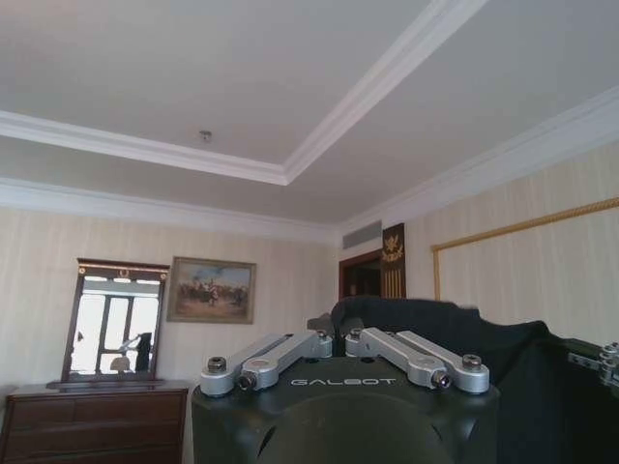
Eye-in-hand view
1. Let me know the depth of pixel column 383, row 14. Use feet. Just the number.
5.0
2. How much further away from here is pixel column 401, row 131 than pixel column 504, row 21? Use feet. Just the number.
2.7
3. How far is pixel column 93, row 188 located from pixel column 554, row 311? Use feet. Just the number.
11.6
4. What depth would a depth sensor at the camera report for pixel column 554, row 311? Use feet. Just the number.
6.5
